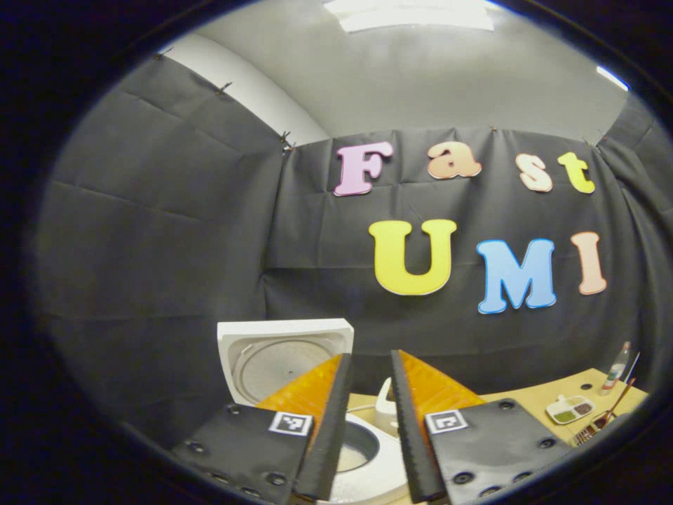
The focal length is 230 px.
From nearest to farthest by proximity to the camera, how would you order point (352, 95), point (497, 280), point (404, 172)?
point (497, 280), point (404, 172), point (352, 95)

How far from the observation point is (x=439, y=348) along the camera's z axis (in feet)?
2.250

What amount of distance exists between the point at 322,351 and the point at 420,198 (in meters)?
0.763

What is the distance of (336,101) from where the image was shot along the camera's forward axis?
2153 mm

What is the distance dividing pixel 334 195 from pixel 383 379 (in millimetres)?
953

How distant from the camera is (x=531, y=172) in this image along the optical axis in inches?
25.72

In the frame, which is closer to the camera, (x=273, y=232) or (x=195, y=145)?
(x=195, y=145)

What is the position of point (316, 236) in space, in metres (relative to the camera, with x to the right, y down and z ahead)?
(-0.092, -0.085, 1.016)

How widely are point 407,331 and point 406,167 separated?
2.660 ft

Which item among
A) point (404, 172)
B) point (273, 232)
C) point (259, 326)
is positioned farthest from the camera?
point (273, 232)

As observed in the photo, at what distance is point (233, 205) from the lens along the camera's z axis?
3.082 feet

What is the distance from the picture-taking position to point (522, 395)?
426mm

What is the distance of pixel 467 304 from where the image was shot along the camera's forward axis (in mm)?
684

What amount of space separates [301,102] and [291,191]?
81.53 inches

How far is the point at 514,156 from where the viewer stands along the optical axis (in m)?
0.709

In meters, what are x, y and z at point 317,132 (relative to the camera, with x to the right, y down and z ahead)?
(-0.313, -1.829, 2.631)

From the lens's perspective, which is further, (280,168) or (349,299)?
(280,168)

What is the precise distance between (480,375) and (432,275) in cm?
49.6

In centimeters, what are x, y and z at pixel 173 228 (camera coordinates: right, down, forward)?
(-60.4, -10.0, 65.8)

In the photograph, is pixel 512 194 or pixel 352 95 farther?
pixel 352 95

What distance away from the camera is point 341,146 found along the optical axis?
1.142 m

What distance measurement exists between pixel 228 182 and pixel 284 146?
0.578 meters

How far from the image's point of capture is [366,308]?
835 mm
